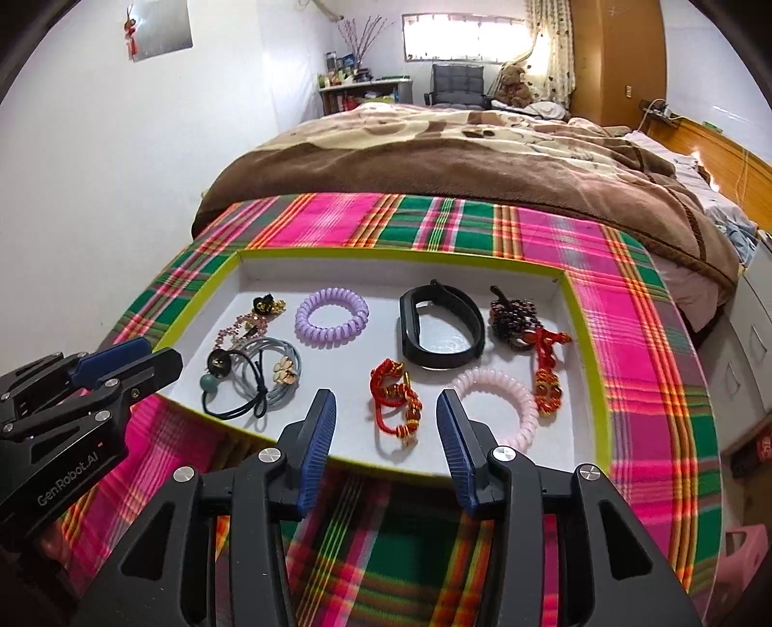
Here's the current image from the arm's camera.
Width-wise, the black wristband seen at (448, 297) comes in at five centimetres.
Seen from the camera, the black wristband seen at (448, 297) lies at a depth of twenty centimetres.
